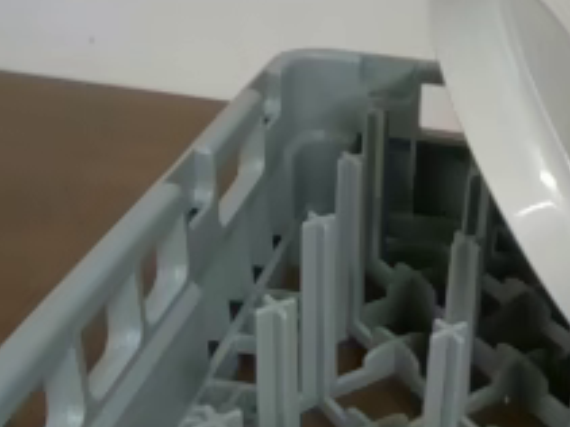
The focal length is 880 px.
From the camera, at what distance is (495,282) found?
0.420 meters

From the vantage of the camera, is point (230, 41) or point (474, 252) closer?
point (474, 252)

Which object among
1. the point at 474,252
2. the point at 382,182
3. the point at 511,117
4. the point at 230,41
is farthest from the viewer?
the point at 230,41

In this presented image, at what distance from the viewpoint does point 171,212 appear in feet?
1.072

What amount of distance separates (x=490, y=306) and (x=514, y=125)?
0.164m

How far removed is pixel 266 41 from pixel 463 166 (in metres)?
0.235

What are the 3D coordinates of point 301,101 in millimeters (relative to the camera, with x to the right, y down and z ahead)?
(10, -57, 461)

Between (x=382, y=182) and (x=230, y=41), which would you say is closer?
(x=382, y=182)

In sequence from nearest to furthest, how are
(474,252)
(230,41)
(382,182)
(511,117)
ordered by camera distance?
(511,117), (474,252), (382,182), (230,41)

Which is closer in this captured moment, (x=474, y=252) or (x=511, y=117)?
(x=511, y=117)

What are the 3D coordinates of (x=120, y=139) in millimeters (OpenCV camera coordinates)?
(-103, -49, 616)

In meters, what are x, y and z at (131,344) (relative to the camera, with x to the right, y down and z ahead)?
(-0.048, 0.043, 0.306)

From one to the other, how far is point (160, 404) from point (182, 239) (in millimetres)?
59

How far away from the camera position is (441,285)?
424 mm

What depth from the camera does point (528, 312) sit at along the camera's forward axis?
39.5 cm

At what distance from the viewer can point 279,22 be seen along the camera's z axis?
0.637 meters

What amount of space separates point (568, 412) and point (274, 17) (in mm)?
388

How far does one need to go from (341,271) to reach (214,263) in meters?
0.053

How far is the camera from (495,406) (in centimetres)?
35.6

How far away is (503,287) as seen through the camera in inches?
16.30

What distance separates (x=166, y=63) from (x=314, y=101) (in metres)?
0.240

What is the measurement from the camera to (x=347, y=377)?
36.5 cm

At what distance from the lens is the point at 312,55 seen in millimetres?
456
